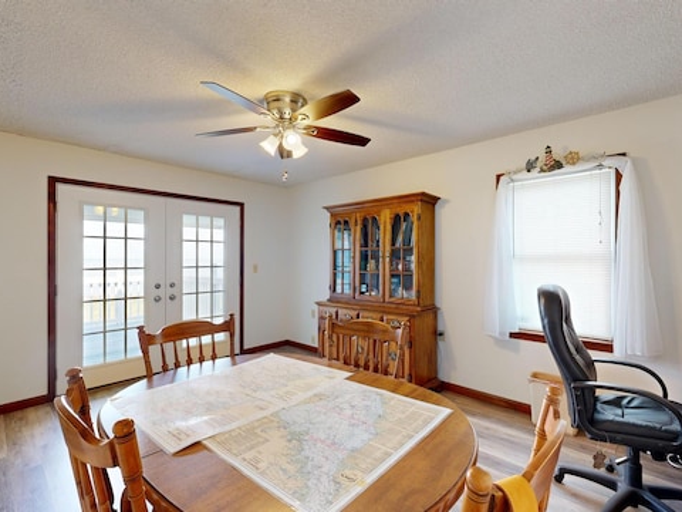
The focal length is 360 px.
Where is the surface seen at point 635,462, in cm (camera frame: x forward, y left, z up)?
(174, -149, -104)

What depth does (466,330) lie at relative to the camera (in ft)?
10.5

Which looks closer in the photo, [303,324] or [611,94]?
[611,94]

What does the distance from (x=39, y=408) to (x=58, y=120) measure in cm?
232

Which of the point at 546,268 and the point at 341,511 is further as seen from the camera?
the point at 546,268

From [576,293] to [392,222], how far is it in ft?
5.35

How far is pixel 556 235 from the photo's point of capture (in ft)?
8.82

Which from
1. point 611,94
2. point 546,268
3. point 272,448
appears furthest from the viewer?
point 546,268

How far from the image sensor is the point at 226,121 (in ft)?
8.77

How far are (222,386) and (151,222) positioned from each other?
2778 mm

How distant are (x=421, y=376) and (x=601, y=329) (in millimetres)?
1444

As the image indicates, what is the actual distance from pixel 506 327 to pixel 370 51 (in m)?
2.28

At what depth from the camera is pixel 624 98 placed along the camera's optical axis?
87.8 inches

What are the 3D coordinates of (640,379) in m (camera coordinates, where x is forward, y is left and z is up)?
(2.32, -2.02, -0.83)

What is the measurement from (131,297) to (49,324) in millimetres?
650

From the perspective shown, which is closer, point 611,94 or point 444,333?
point 611,94

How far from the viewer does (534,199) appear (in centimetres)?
279

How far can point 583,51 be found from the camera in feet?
5.70

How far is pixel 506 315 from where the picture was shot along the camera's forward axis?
9.38 feet

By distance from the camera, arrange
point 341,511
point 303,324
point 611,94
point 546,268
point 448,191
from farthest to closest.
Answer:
point 303,324 > point 448,191 > point 546,268 > point 611,94 > point 341,511

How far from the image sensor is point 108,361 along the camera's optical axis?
138 inches

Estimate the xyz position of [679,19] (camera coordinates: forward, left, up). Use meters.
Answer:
(1.49, -1.47, 1.02)

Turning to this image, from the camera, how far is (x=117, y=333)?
3.56 metres
